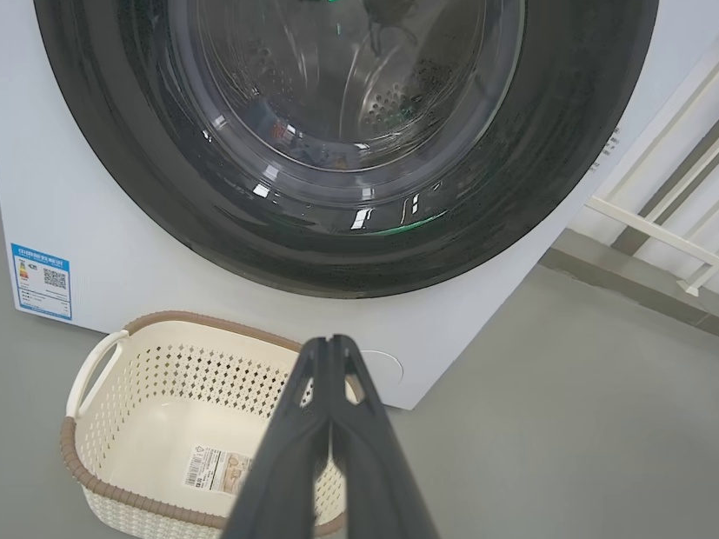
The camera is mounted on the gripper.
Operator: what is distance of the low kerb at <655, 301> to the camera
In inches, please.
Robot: 57.2
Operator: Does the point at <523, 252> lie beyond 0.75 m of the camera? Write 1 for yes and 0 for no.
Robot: 0
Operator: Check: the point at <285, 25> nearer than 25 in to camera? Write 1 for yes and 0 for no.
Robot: 1
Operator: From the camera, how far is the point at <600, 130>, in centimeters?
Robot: 35.3
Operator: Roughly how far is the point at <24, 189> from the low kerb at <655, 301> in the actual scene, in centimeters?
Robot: 172.2
